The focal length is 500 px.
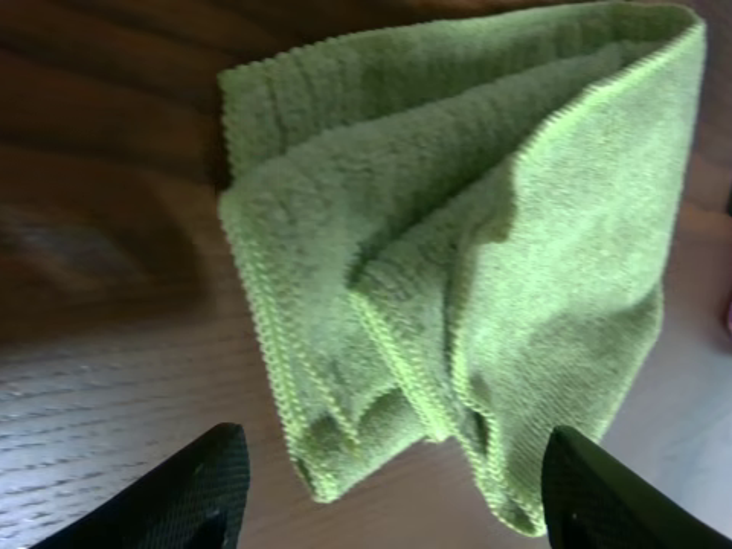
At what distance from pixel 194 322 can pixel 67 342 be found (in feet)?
0.08

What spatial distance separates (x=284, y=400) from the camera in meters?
0.12

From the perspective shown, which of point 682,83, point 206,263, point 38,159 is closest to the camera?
point 38,159

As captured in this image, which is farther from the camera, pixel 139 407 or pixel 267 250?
pixel 139 407

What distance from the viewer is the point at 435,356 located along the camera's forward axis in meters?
0.12

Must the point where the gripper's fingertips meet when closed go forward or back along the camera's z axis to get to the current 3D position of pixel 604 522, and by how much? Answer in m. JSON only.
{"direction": "back", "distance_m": 0.028}

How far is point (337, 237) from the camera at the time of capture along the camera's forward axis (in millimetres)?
104

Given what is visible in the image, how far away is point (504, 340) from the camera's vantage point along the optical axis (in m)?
0.14

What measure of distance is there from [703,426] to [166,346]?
1.584 ft

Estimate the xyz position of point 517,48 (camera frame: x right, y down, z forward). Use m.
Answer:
(0.045, -0.067, 0.143)

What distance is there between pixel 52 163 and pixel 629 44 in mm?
163

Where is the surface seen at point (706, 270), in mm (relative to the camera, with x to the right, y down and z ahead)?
(228, -2, 317)

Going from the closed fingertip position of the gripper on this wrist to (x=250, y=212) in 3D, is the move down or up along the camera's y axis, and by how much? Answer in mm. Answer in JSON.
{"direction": "up", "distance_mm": 45}

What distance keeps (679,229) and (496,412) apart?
0.662 ft

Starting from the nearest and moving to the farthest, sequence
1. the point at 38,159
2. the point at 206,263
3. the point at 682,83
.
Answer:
the point at 38,159 → the point at 206,263 → the point at 682,83

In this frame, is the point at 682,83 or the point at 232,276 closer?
the point at 232,276

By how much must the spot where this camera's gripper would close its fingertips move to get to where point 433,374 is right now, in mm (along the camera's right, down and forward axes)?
(13, -9, 27)

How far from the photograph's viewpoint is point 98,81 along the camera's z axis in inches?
3.71

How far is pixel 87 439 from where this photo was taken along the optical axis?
0.11m

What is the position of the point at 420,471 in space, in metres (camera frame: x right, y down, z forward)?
(0.021, 0.076, 0.189)

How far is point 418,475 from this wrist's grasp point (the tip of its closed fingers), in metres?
0.10

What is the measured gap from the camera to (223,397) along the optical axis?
0.425 ft

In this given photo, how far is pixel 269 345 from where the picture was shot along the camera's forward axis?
11.0 centimetres

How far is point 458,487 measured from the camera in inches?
8.20

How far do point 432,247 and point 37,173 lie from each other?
79 millimetres

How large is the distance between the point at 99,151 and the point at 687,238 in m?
0.30
